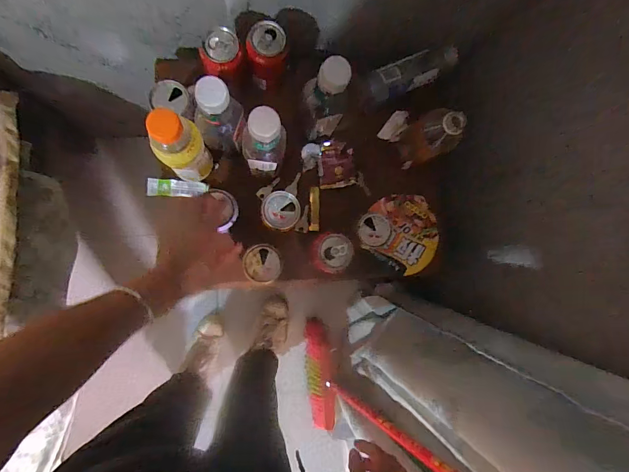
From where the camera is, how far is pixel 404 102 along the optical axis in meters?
0.657

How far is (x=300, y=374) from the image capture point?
1.140 meters

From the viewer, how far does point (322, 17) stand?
618mm

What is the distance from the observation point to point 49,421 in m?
0.684

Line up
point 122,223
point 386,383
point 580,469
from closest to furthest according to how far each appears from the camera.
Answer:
point 580,469 < point 386,383 < point 122,223

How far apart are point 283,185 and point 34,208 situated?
0.476 m

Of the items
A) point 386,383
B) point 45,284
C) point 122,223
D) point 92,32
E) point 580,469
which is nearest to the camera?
point 580,469

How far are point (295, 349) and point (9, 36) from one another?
1013 mm

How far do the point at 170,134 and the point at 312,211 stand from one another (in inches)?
11.01

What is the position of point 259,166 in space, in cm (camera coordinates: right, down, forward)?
(-8.3, -10.5, 54.0)

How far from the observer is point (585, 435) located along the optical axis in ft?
1.433

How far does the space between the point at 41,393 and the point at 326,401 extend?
89.2 centimetres

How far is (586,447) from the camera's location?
0.432 meters

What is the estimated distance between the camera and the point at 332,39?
64.0 cm

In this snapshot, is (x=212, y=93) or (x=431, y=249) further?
(x=431, y=249)

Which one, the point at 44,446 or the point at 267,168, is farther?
the point at 44,446

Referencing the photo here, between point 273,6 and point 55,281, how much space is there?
698 mm

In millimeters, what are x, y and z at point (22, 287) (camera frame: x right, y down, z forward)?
(-541, 95, 664)

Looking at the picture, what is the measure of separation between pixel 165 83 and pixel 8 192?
13.60 inches

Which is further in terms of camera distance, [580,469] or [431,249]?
[431,249]

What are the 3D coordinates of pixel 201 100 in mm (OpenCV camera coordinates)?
(-137, -166, 438)

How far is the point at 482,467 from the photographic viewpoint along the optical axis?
1.611ft

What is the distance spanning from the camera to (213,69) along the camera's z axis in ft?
1.770
